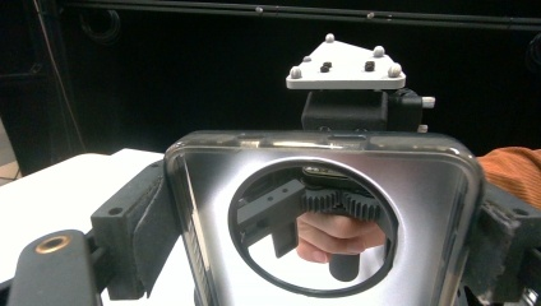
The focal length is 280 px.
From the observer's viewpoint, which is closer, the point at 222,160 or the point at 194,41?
the point at 222,160

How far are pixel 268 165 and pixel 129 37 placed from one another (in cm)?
142.2

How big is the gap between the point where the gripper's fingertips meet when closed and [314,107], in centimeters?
6.1

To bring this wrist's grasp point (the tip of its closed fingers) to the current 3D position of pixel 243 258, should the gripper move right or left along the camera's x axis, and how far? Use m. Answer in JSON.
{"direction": "left", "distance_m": 0.018}

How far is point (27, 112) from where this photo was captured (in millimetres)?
1130

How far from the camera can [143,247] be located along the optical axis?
0.07 metres

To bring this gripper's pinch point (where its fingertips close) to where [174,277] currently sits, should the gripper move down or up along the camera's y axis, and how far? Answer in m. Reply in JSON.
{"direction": "down", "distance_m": 0.116}

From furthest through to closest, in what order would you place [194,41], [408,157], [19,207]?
1. [194,41]
2. [19,207]
3. [408,157]

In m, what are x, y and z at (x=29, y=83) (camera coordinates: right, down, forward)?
(-0.979, -0.283, 1.116)

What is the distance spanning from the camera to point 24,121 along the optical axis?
113.2 centimetres

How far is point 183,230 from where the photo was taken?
0.08m

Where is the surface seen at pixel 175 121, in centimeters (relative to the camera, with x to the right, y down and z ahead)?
(-45.9, -15.0, 132.9)

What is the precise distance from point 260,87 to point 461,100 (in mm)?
766

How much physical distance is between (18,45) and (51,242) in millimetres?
1441

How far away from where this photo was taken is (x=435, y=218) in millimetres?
70

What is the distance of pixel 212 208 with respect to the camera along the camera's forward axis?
0.261 feet

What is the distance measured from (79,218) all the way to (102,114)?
1.24 meters

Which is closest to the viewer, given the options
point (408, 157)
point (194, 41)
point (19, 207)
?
point (408, 157)

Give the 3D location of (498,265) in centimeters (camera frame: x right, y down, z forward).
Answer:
(5.3, 2.6, 6.4)

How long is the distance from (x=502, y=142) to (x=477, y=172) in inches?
50.49

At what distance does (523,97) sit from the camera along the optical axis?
973 millimetres

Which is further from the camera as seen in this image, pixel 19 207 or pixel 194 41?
pixel 194 41

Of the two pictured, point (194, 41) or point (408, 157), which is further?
point (194, 41)

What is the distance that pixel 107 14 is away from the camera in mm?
1230

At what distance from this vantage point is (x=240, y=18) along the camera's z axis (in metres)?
1.09

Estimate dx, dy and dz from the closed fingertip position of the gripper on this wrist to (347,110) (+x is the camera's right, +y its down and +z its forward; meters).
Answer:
(0.034, -0.031, 0.042)
